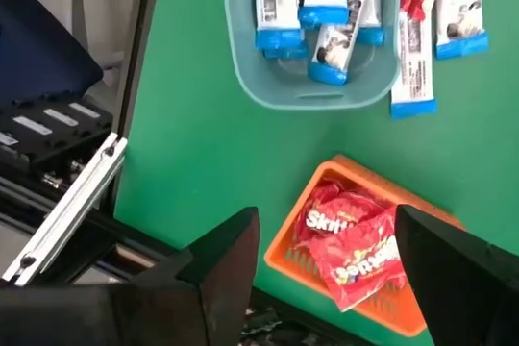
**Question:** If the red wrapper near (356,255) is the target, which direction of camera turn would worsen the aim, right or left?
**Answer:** left

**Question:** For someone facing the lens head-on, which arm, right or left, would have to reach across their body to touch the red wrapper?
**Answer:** right

